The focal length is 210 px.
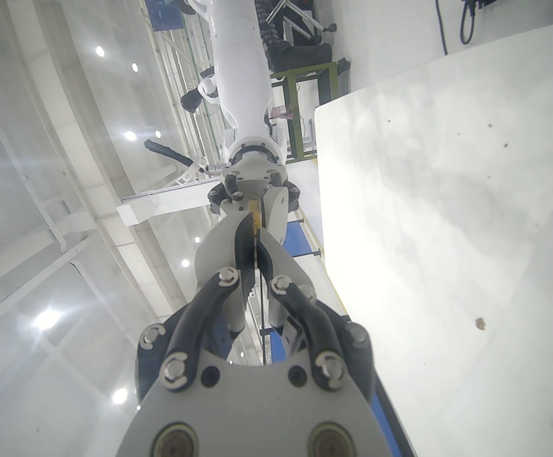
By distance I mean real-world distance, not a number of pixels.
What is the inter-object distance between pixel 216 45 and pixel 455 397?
0.580 metres

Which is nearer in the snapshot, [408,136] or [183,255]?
[408,136]

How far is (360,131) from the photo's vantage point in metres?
0.362

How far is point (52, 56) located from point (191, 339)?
178.17 inches

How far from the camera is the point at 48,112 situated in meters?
2.666

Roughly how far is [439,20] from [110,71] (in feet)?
15.568

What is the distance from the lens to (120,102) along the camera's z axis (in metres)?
3.585

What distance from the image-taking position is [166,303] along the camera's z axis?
3999 mm

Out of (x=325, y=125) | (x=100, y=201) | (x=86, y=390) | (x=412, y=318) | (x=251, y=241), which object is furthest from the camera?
(x=100, y=201)

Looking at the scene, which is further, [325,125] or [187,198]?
[187,198]

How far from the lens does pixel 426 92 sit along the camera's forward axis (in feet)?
0.672

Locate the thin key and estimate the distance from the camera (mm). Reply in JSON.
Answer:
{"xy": [255, 257], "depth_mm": 126}

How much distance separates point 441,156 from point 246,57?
0.287 meters

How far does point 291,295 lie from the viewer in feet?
0.279

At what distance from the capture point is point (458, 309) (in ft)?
0.705

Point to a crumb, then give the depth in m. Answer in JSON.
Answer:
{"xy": [479, 323], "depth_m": 0.187}

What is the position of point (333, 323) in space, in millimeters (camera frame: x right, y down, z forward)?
(28, 36, 79)

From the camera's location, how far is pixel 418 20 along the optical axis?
0.778m

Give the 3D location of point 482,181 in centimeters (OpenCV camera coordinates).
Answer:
(19.3, -4.3, 16.6)
